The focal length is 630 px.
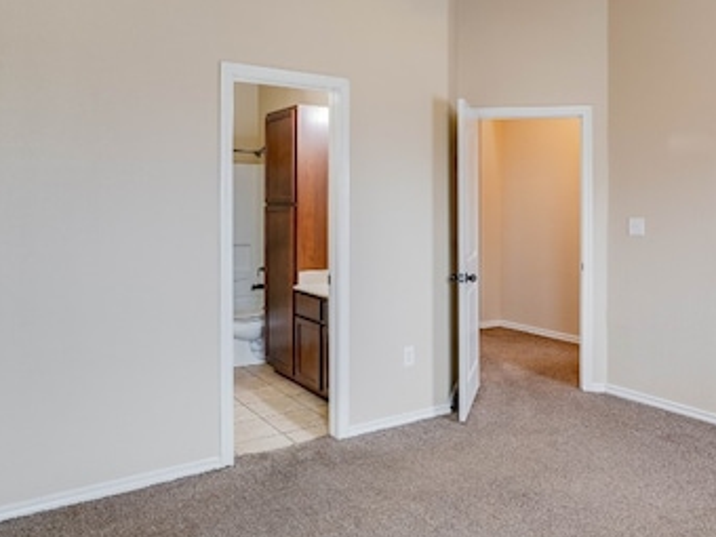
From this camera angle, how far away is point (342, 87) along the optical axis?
3.53 m

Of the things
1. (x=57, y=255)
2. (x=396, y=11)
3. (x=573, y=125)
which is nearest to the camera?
(x=57, y=255)

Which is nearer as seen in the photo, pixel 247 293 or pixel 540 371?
pixel 540 371

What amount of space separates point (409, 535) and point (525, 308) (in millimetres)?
4120

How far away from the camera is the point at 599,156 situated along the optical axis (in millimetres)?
4221

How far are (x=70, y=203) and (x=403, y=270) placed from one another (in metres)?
1.80

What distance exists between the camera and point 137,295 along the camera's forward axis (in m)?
3.12

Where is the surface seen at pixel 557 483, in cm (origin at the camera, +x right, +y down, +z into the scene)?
(96, 102, 303)

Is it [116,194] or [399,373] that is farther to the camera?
[399,373]

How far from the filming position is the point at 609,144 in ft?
13.7

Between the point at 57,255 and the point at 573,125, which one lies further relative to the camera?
the point at 573,125

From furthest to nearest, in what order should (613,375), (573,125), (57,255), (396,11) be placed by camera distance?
(573,125) → (613,375) → (396,11) → (57,255)

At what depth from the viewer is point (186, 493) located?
3146 millimetres

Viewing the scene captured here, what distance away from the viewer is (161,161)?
10.2 ft

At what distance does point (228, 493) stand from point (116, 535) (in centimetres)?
48

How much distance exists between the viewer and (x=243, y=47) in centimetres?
324

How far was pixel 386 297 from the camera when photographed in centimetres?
382

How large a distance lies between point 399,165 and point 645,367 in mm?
2175

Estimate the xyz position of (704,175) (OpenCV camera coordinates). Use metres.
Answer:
(2.17, -0.58, 3.64)

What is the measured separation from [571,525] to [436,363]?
154cm

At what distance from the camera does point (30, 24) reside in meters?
2.81

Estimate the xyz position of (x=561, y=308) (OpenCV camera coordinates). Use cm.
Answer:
(201, 39, 604)

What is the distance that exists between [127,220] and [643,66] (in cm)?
327
